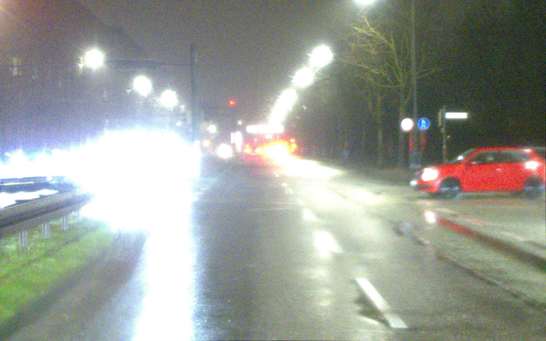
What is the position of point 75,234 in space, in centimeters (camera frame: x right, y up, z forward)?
(-289, -99, 1438)

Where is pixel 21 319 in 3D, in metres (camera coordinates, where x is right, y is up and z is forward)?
(-2.06, -1.25, 8.03)

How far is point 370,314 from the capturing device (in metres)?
9.22

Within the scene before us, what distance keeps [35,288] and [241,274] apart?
3.24 metres

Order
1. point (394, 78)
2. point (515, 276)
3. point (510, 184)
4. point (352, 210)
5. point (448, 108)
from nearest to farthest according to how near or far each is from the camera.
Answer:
point (515, 276), point (352, 210), point (510, 184), point (448, 108), point (394, 78)

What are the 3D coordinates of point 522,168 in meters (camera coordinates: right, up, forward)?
(7.16, -0.05, 27.71)

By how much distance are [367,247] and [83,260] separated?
5.19 m

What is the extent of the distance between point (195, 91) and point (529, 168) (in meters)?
18.1

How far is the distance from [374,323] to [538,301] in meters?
2.19

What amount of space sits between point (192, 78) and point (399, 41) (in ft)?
64.6

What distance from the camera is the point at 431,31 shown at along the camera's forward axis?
191ft

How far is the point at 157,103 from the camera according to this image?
42.0m

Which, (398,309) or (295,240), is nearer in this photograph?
(398,309)

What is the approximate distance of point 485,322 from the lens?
29.1 feet

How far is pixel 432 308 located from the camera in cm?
962

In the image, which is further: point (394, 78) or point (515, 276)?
point (394, 78)

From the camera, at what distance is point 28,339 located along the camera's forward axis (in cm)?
792

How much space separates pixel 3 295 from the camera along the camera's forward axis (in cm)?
886

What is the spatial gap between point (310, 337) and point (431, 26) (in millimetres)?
52087

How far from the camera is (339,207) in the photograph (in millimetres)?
23743

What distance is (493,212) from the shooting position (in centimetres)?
2240

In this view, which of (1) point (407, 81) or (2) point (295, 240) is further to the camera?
(1) point (407, 81)

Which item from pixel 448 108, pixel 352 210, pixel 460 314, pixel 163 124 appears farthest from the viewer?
pixel 448 108
